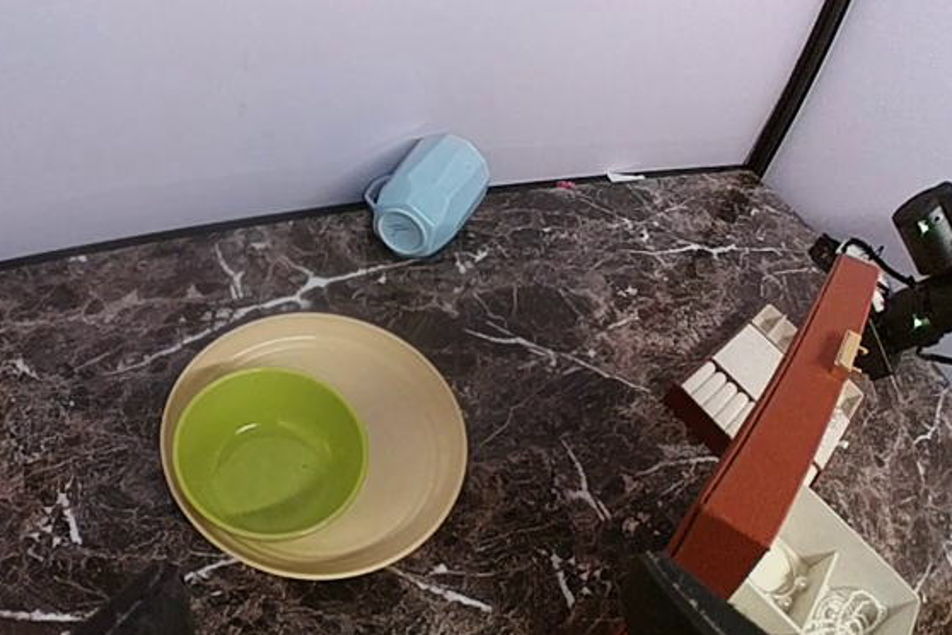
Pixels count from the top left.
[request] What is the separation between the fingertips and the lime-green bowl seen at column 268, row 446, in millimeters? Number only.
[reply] 285
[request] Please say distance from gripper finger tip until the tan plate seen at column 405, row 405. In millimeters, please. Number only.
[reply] 318
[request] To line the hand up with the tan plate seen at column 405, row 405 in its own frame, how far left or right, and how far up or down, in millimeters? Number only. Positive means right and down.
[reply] [2, 155]
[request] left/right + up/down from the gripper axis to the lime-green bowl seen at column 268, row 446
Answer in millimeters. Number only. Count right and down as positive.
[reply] [-86, 152]
